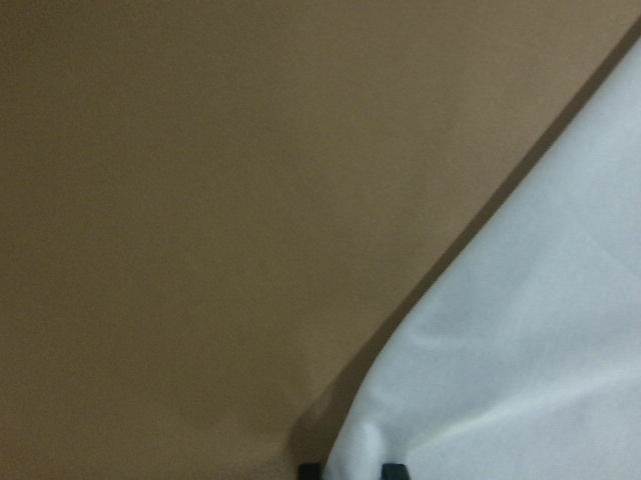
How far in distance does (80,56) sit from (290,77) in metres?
0.064

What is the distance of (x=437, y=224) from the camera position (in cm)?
15.9

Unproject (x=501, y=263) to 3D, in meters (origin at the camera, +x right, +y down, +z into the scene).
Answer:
(0.063, 0.007, 0.162)

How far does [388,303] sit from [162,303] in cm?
7.3

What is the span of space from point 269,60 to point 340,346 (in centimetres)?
9.6

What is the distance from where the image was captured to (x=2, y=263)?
14.0cm

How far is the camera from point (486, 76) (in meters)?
0.159

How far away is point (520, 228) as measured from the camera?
0.163 meters

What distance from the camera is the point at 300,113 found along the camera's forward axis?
0.494ft

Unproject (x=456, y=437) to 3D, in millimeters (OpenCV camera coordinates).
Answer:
(46, 66, 158)

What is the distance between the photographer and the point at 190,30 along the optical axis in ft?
0.474

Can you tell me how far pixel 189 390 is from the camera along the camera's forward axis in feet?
0.491

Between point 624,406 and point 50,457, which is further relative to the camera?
point 624,406

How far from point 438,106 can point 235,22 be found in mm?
71

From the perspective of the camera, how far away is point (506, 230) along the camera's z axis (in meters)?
0.163

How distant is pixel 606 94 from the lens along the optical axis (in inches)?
6.47

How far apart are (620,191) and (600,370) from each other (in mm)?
65

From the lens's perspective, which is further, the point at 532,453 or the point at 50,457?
the point at 532,453

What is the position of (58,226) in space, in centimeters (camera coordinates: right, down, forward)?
(-8.0, -0.5, 14.2)

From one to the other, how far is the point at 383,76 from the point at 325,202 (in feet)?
0.151

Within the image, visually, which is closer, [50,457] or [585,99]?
[50,457]
